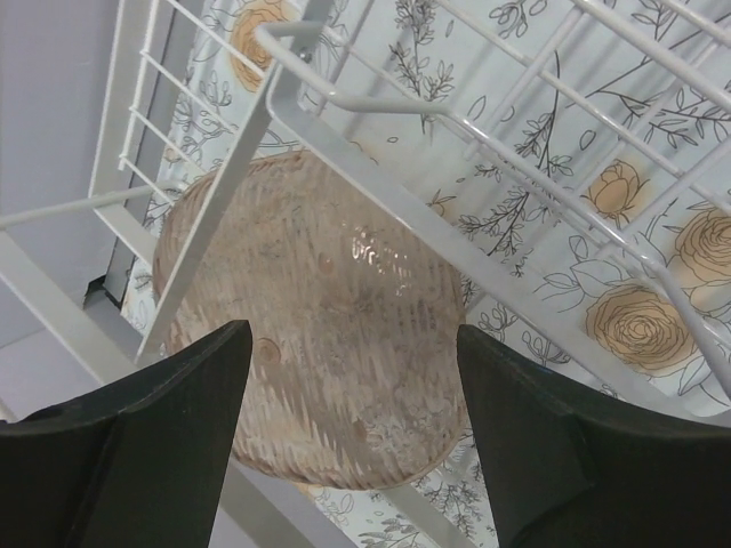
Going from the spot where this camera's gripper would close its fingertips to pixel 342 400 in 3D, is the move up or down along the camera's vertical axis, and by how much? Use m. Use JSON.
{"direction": "down", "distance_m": 0.027}

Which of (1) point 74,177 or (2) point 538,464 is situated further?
(1) point 74,177

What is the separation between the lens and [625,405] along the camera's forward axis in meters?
0.08

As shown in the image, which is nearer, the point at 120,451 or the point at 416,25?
the point at 120,451

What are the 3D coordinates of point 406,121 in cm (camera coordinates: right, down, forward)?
(2.1, -6.6, 18.8)

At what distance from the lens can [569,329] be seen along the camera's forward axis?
0.12 m

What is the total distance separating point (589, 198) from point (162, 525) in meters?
0.17

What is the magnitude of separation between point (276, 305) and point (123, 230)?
10.7 cm

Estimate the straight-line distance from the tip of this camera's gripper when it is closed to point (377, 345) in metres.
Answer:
0.01

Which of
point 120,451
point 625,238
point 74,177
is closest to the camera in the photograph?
point 120,451

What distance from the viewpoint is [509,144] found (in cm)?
17.1

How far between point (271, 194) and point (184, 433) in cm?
8.8

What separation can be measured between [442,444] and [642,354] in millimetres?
88

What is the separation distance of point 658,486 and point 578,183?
135mm

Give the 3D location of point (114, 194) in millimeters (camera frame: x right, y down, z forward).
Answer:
(-122, -42, 224)

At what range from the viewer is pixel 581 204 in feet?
0.55

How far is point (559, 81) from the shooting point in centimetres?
15.6

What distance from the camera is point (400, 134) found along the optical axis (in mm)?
191

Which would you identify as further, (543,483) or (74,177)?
(74,177)

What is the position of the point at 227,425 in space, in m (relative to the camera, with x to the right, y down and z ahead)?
(-0.036, 0.042, 0.126)

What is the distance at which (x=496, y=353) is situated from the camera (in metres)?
0.11

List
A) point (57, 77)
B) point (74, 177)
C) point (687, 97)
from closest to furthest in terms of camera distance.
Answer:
point (687, 97)
point (57, 77)
point (74, 177)

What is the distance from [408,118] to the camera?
0.612 feet

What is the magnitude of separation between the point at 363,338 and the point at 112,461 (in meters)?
0.10

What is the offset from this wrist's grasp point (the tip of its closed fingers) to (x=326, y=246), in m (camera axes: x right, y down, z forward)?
(-0.009, -0.029, 0.002)

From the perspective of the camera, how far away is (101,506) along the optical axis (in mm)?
65

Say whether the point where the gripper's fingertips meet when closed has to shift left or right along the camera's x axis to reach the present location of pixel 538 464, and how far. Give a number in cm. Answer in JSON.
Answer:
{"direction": "right", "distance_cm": 3.6}
